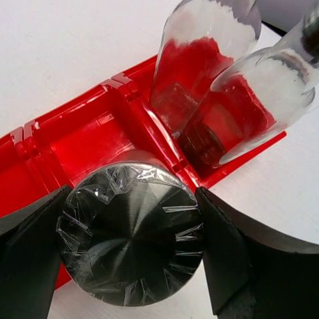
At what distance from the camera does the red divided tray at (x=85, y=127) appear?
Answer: I'd say 33.3 centimeters.
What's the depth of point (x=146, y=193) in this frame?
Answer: It's roughly 10.5 centimeters from the lens.
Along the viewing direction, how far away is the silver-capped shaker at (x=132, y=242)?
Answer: The depth is 10.4 centimeters.
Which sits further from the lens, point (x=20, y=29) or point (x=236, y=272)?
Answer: Farther: point (x=20, y=29)
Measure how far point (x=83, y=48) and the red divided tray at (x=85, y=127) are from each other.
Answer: About 12.1 centimeters, straight-line.
